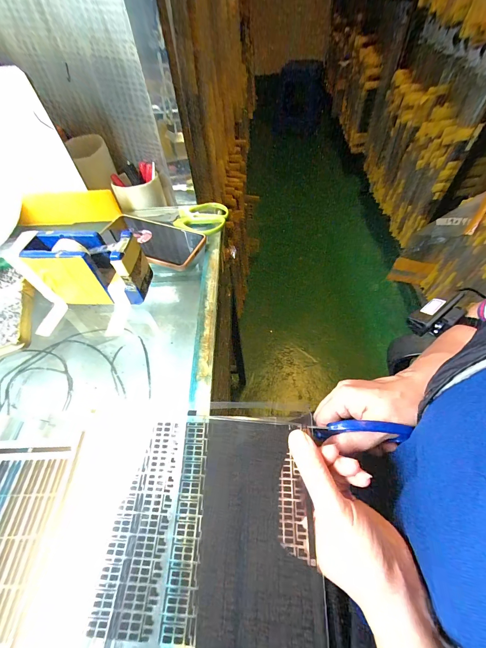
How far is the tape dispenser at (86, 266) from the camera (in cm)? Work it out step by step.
Endpoints: (23, 262), (148, 262)
Actual size ≈ 15.0 cm
Size in the image = 148 - 23 = 125 px
Focal length ≈ 270 px
Depth = focal length × actual size / size in the image = 270 × 15.0 / 125 = 32.4 cm
